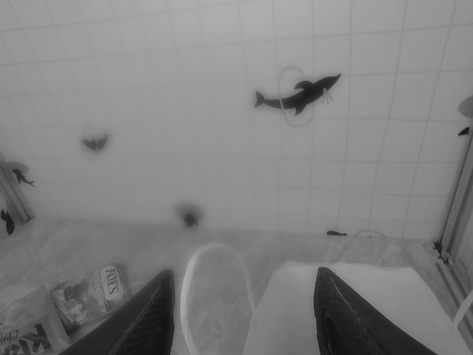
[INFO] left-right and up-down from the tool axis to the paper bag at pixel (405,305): right: 14.8cm and down: 14.6cm
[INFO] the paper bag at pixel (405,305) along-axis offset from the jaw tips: 11.6cm
